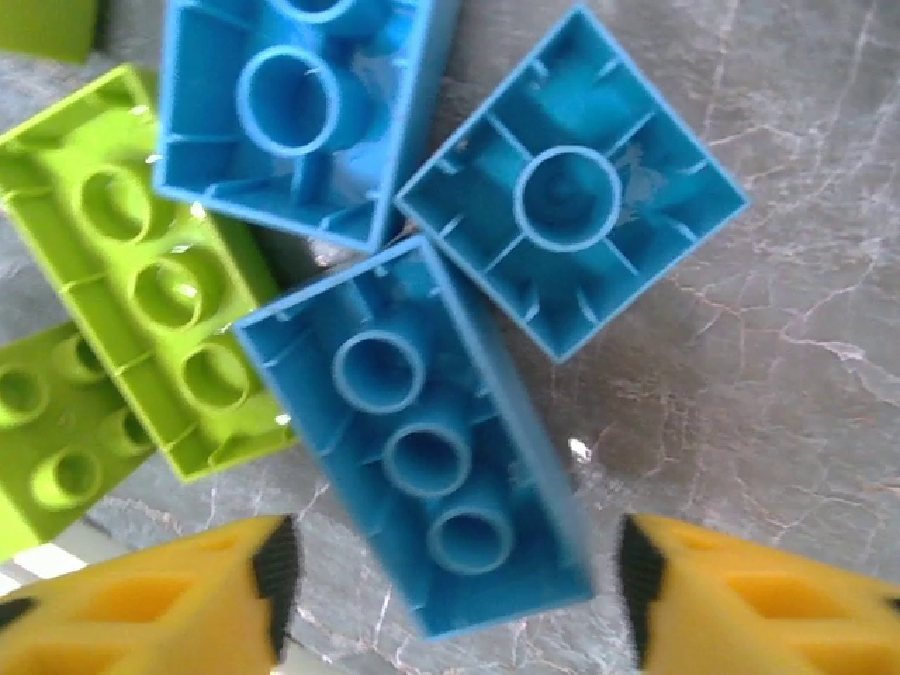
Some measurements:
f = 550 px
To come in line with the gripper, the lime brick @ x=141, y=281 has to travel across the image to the right.
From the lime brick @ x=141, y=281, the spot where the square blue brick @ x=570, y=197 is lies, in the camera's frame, 0.070 m to the right, 0.012 m up and 0.010 m back.
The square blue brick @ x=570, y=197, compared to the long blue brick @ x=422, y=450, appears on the right side in the image.
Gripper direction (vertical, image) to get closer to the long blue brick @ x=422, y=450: up.
